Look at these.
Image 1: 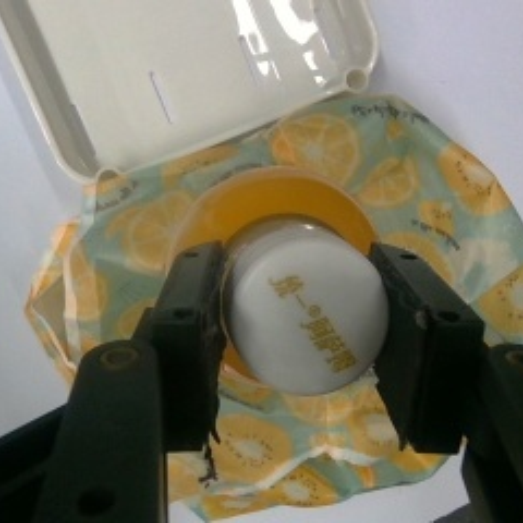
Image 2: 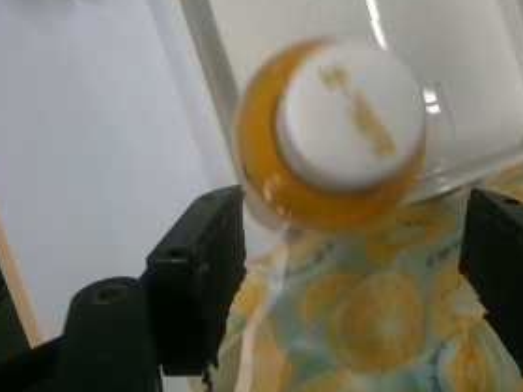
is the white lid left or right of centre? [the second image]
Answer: right
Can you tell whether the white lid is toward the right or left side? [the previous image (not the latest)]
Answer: left
